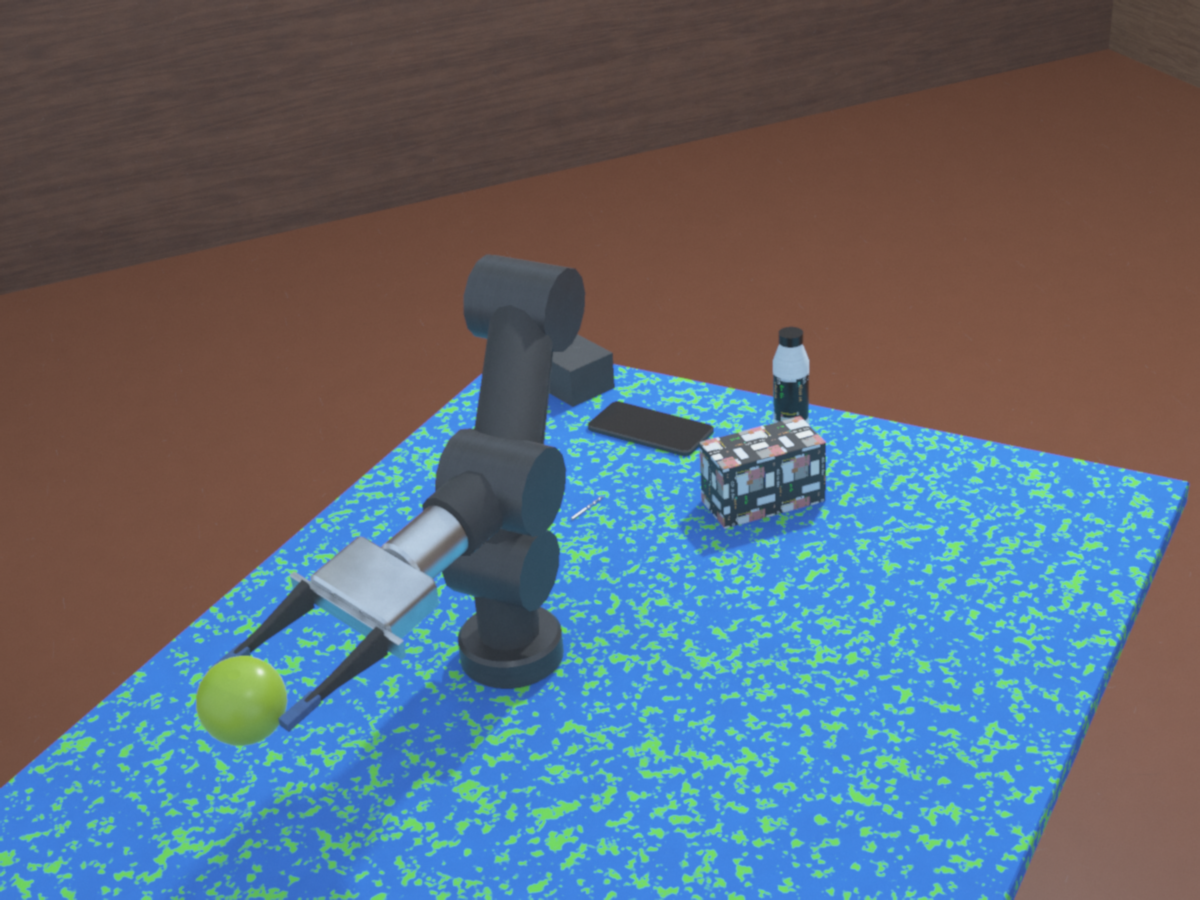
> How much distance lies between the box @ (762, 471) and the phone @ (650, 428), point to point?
About 0.8 feet apart.
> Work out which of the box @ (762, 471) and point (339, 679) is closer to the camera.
Point (339, 679) is closer to the camera.
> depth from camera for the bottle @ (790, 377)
Estimated at 6.7 feet.
